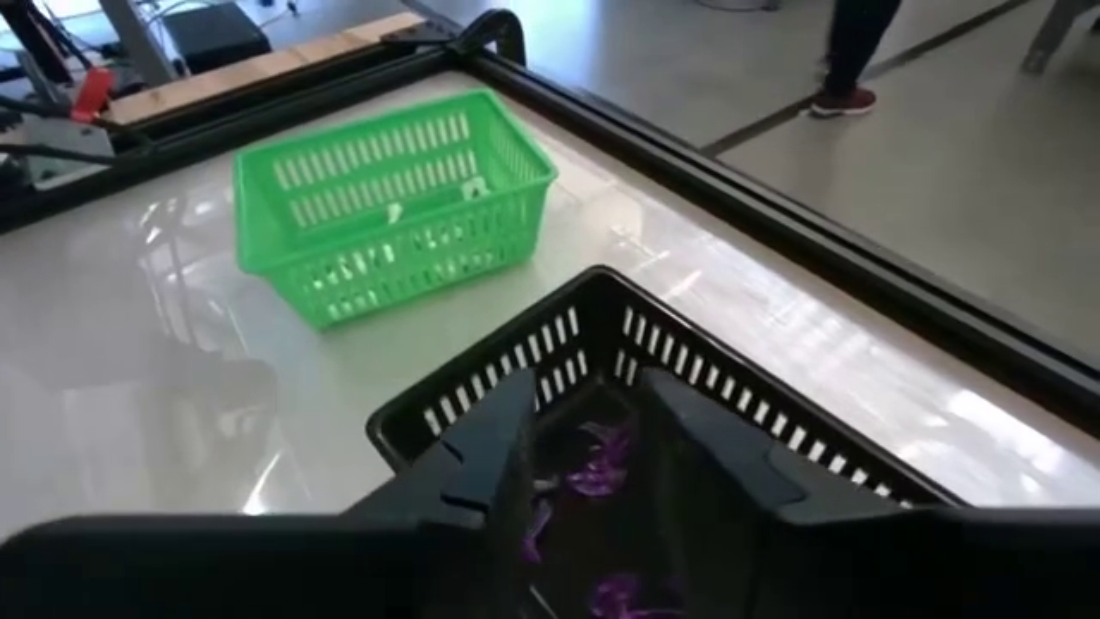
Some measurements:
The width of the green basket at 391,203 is 151 mm.
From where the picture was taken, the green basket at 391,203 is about 353 mm away.
